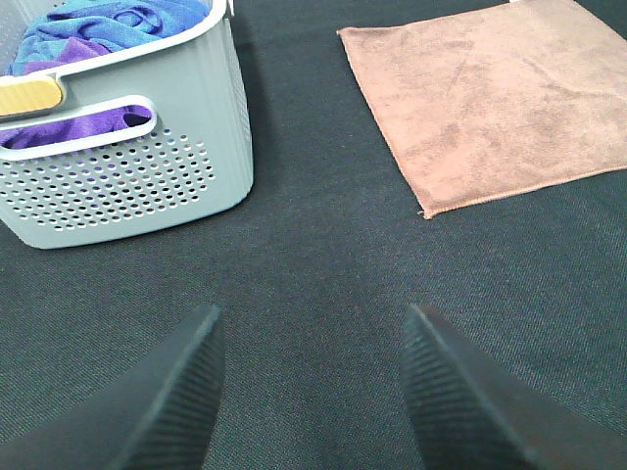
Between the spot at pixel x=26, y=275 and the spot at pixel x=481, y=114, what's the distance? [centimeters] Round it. Close to 49 centimeters.
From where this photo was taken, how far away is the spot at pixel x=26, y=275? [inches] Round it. That's 18 inches.
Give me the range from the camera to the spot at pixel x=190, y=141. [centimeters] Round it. Approximately 40 centimeters.
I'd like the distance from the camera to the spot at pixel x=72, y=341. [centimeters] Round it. 40 centimeters or so.
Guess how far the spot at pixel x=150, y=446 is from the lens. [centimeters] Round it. The spot at pixel x=150, y=446 sits about 8 centimeters away.
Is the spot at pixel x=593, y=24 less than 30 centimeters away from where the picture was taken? Nope.
